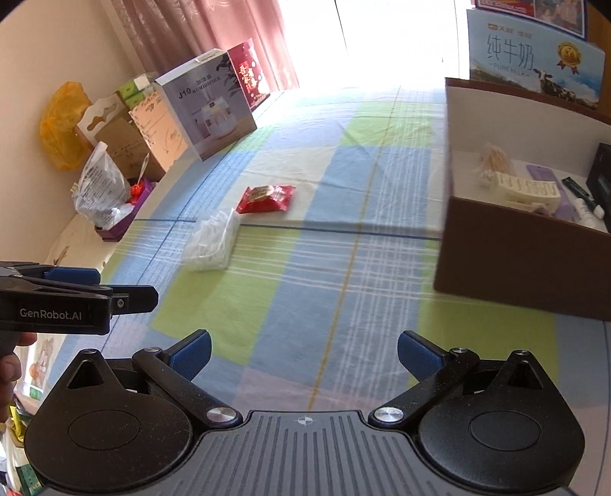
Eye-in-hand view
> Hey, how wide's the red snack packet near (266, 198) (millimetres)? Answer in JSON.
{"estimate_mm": 37}
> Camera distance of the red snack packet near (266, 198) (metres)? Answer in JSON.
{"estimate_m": 0.360}
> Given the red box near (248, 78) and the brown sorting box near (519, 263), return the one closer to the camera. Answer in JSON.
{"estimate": "brown sorting box"}
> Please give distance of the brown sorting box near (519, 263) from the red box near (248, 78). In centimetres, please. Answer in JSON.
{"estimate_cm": 64.4}
